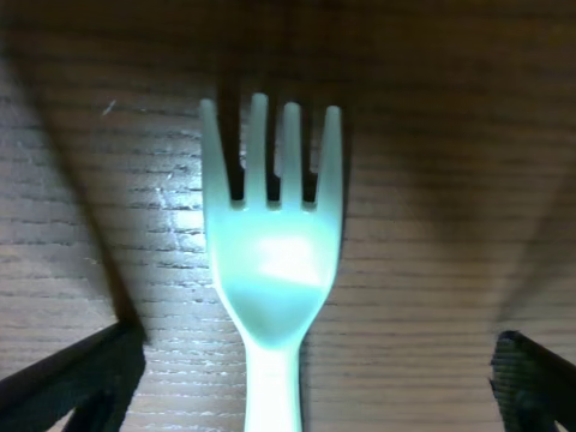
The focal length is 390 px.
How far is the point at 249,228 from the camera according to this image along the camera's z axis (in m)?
0.072

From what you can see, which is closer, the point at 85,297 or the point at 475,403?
the point at 85,297

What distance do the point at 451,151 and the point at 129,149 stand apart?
5.8cm

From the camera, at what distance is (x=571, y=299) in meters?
0.093

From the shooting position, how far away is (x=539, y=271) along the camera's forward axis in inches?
3.43

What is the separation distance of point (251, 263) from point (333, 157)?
0.083 ft

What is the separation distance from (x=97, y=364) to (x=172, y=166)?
0.142 feet

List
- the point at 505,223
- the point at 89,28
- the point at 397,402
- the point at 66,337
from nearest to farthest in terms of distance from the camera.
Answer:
1. the point at 89,28
2. the point at 505,223
3. the point at 66,337
4. the point at 397,402

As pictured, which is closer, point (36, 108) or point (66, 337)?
point (36, 108)

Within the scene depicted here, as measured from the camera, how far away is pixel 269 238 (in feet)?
0.240

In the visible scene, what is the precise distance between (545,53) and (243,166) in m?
0.053

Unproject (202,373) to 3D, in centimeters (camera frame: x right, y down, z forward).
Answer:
(-2.4, 4.5, 11.2)

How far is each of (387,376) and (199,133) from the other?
0.088 metres

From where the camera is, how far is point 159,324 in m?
0.099

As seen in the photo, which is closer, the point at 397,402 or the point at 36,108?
the point at 36,108

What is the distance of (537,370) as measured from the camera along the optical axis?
7.3 cm

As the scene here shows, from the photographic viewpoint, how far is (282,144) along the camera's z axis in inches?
2.64

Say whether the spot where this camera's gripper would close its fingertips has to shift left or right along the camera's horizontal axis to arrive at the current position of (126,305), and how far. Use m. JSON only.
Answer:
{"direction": "left", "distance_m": 0.044}

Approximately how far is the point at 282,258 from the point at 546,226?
0.057m

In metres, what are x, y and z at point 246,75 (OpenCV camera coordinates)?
(-0.006, -0.022, 0.062)

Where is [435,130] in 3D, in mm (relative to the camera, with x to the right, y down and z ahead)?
(26, -15, 67)

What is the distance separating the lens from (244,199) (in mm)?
72

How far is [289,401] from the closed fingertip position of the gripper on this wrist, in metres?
0.018

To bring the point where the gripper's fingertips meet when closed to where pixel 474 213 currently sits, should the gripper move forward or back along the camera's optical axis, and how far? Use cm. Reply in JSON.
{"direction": "back", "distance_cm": 1.7}

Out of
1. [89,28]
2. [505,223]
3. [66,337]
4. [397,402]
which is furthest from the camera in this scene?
[397,402]

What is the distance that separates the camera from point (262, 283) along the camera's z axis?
7.8 cm

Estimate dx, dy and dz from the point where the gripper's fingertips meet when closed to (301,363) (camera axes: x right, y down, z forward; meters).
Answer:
(-0.002, 0.007, 0.014)
